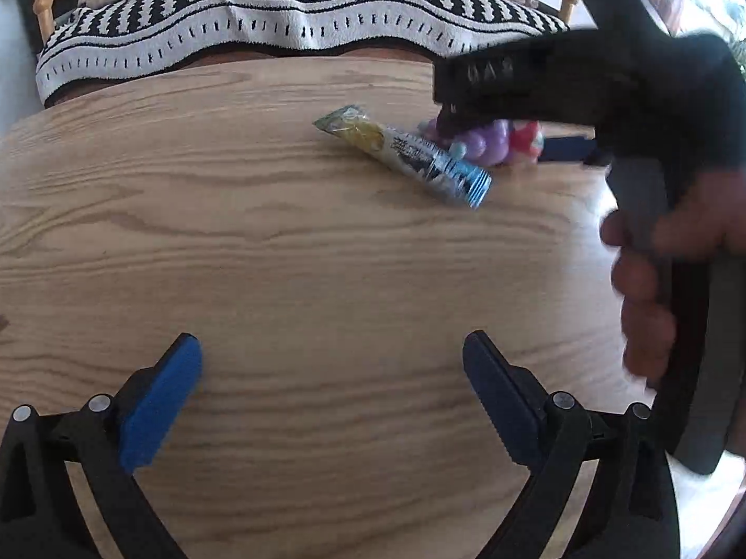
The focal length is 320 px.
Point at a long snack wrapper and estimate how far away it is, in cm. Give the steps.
Location: (402, 154)
Endpoints: (394, 170), (413, 133)
Span in pixels = √((413 − 394)² + (170 − 133)²) = 42 px
Physical span ≈ 2.3 cm
Distance = focal length × physical span ÷ span in pixels = 320 × 2.3 ÷ 42 = 17.5 cm
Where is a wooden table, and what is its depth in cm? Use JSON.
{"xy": [277, 246], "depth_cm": 14.7}
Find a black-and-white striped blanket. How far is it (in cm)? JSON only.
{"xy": [303, 15], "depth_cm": 59.6}
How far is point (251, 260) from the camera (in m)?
0.142
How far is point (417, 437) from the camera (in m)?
0.099
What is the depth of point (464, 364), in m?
0.112
